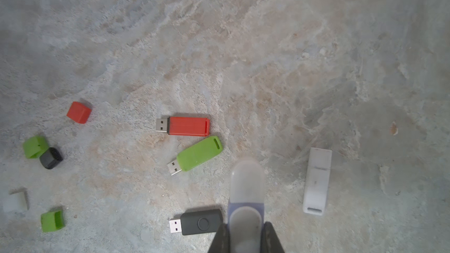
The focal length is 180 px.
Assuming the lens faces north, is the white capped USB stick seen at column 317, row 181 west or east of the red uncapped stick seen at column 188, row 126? East.
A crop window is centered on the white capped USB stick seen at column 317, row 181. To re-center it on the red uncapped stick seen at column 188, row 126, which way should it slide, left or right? Left.
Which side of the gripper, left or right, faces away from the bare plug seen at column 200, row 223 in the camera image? Right.
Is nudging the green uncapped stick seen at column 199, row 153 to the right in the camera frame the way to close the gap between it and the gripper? Yes.
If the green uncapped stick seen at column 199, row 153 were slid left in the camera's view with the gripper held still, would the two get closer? No.
